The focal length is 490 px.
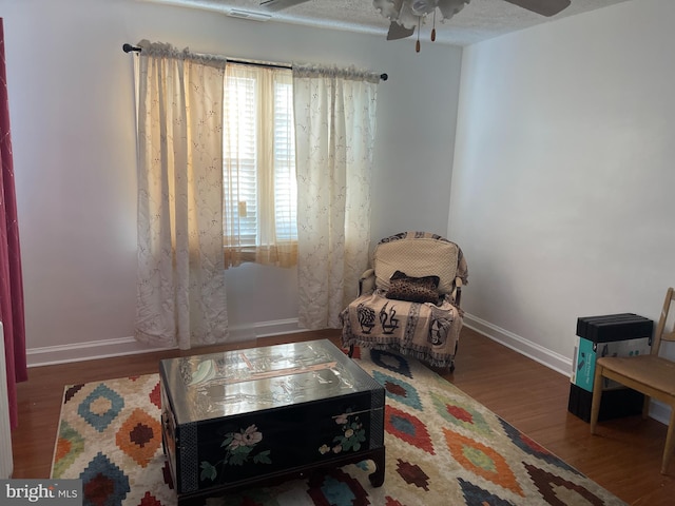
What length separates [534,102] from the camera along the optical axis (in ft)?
12.1

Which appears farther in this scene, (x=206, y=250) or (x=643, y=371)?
(x=206, y=250)

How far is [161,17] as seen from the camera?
131 inches

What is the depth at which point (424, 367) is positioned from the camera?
11.5ft

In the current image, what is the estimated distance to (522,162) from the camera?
12.5ft

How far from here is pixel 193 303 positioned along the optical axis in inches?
144

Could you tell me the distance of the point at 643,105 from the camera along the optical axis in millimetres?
2930

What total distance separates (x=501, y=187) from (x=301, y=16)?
2044 mm

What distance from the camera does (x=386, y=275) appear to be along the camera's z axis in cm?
389

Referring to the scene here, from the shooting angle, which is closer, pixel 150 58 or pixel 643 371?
pixel 643 371

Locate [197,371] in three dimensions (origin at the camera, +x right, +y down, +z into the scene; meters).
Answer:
(-0.65, 0.55, 2.28)

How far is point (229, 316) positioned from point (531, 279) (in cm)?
237

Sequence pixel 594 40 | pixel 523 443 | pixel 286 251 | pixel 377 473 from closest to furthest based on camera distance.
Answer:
pixel 377 473
pixel 523 443
pixel 594 40
pixel 286 251

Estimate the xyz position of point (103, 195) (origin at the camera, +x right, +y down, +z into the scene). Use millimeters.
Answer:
(-1615, -397, 3381)

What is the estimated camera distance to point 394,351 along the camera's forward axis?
3.74m

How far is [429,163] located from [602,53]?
1.62m

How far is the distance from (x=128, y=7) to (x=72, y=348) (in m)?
2.36

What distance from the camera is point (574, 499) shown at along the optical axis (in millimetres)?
2145

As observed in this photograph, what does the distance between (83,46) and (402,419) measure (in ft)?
10.1

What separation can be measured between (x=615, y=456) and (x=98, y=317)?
334 cm

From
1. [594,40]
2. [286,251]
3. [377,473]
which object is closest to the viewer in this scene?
[377,473]

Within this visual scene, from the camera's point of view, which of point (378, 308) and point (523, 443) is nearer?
point (523, 443)

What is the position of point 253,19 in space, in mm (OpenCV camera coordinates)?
(-610, -1699, 3557)
